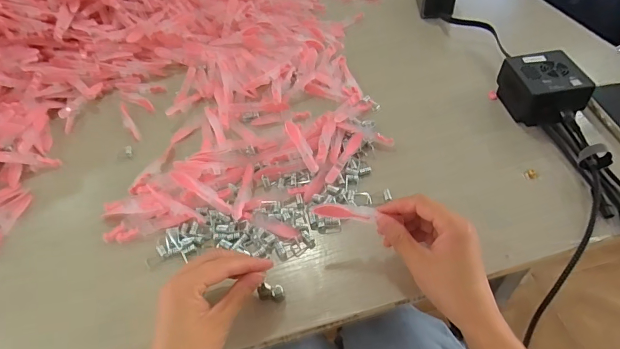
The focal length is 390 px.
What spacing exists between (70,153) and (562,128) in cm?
59.8

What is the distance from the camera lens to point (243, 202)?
0.414 m

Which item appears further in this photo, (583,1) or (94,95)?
(583,1)

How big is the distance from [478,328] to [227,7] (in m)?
0.590

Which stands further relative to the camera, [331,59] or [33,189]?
[331,59]

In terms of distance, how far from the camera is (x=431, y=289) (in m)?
0.310

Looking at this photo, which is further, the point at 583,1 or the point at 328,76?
the point at 583,1

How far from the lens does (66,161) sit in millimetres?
494

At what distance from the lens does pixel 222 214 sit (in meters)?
0.405

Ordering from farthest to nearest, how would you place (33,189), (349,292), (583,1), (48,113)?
(583,1)
(48,113)
(33,189)
(349,292)

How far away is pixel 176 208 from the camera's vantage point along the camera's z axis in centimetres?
40.9

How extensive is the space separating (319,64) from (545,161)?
0.316 meters

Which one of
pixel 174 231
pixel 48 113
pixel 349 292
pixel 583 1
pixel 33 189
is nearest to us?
pixel 349 292

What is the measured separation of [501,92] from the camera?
48.6cm

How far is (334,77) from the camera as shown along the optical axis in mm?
541

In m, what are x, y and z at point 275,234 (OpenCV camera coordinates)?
(-0.034, 0.060, 0.389)

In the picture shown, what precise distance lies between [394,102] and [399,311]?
0.974 feet

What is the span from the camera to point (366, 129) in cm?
45.8

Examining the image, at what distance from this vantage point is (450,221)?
31.0 cm

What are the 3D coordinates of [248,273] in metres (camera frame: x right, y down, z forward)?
(-0.050, 0.080, 0.315)

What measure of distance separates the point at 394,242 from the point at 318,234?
87 mm

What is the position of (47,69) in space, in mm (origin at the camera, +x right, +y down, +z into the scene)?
(-376, -151, 556)

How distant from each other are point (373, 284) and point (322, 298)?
1.90 inches
